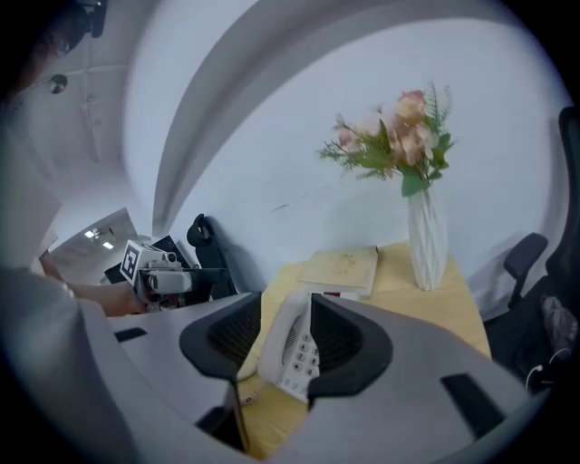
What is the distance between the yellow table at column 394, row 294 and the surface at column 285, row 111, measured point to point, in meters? 0.573 m
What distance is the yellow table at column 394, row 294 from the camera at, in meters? 0.247 m
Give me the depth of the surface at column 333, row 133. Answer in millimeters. 320 mm
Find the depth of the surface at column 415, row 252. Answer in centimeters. 19.5 cm
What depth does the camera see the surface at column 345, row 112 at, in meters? 0.280 m
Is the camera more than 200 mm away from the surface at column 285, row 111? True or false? True
